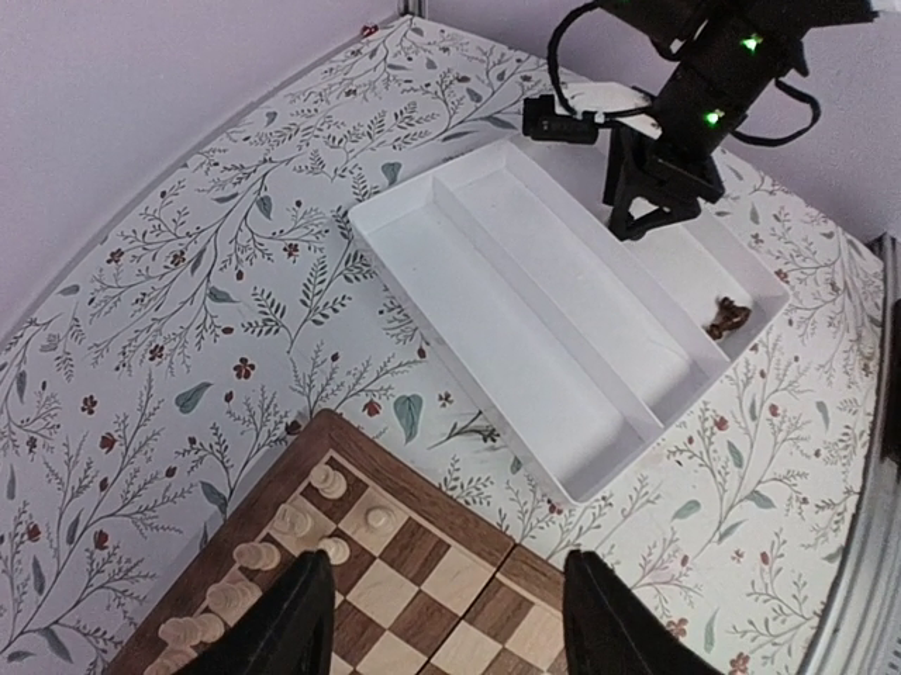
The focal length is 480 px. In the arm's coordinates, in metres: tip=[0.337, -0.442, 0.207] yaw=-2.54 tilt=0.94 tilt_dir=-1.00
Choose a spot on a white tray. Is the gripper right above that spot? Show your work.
White tray: at (552, 324)
Spot straight below the gripper: (436, 571)
Error right in the image: about 0.083 m
Error up in the image: about 0.169 m
Image right, in the arm's axes = (cos(yaw), sin(yaw)) = (cos(-2.54), sin(-2.54)) = (-0.824, -0.566)
Image up, in the arm's axes = (-sin(yaw), cos(yaw)) = (0.566, -0.824)
Move = error right * image right + error up * image up = 0.083 * (-0.824, -0.566) + 0.169 * (0.566, -0.824) = (0.027, -0.186) m
New position = tip + move = (0.337, -0.442) + (0.027, -0.186) = (0.364, -0.628) m
Length of the move = sqrt(0.027^2 + (-0.186)^2) = 0.188 m
Lined up (within 0.02 m)? 0.188 >= 0.02, so no
